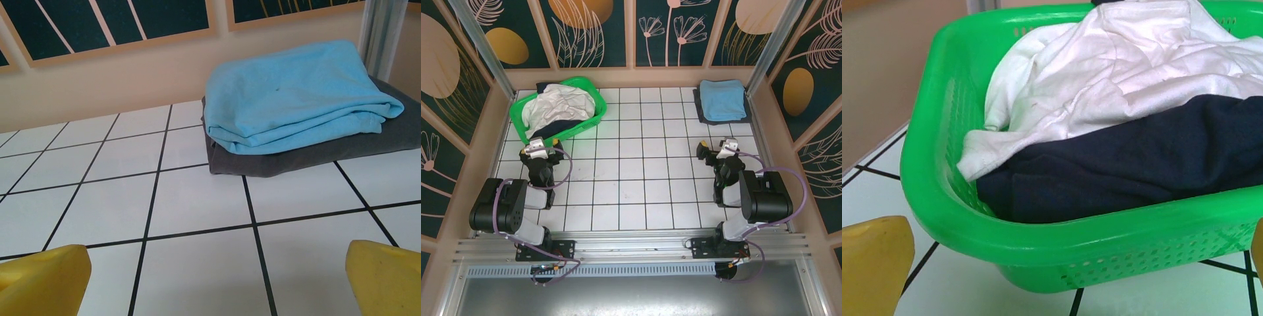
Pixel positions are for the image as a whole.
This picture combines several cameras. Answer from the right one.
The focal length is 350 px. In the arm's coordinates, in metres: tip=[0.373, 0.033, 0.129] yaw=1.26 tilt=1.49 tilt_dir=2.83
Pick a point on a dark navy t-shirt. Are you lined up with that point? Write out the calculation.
Dark navy t-shirt: at (1175, 158)
Where the gripper would land if lowered straight down: (1077, 297)
Error right in the image ≈ 0.049 m
Error up in the image ≈ 0.071 m
Image right, in the arm's axes = (cos(yaw), sin(yaw)) = (cos(1.26), sin(1.26)) = (0.306, 0.952)
Image up, in the arm's axes = (-sin(yaw), cos(yaw)) = (-0.952, 0.306)
Move = error right × image right + error up × image up = 0.049 × (0.306, 0.952) + 0.071 × (-0.952, 0.306) = (-0.053, 0.068) m
New position = tip + move = (0.373, 0.033) + (-0.053, 0.068) = (0.320, 0.101) m
Length of the move = √((-0.053)² + 0.068²) = 0.086 m
Lined up (within 0.02 m)? 0.086 ≥ 0.02, so no
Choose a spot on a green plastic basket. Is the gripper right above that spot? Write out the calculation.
Green plastic basket: at (922, 158)
Where the gripper would land if lowered straight down: (1077, 297)
Error right in the image ≈ -0.069 m
Error up in the image ≈ 0.055 m
Image right, in the arm's axes = (cos(yaw), sin(yaw)) = (cos(1.26), sin(1.26)) = (0.306, 0.952)
Image up, in the arm's axes = (-sin(yaw), cos(yaw)) = (-0.952, 0.306)
Move = error right × image right + error up × image up = -0.069 × (0.306, 0.952) + 0.055 × (-0.952, 0.306) = (-0.073, -0.049) m
New position = tip + move = (0.373, 0.033) + (-0.073, -0.049) = (0.300, -0.016) m
Length of the move = √((-0.073)² + (-0.049)²) = 0.088 m
Lined up (within 0.02 m)? 0.088 ≥ 0.02, so no
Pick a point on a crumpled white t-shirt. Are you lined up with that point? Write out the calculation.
Crumpled white t-shirt: at (1132, 63)
Where the gripper would land if lowered straight down: (1077, 297)
Error right in the image ≈ 0.045 m
Error up in the image ≈ 0.201 m
Image right, in the arm's axes = (cos(yaw), sin(yaw)) = (cos(1.26), sin(1.26)) = (0.306, 0.952)
Image up, in the arm's axes = (-sin(yaw), cos(yaw)) = (-0.952, 0.306)
Move = error right × image right + error up × image up = 0.045 × (0.306, 0.952) + 0.201 × (-0.952, 0.306) = (-0.178, 0.104) m
New position = tip + move = (0.373, 0.033) + (-0.178, 0.104) = (0.195, 0.137) m
Length of the move = √((-0.178)² + 0.104²) = 0.206 m
Lined up (within 0.02 m)? 0.206 ≥ 0.02, so no
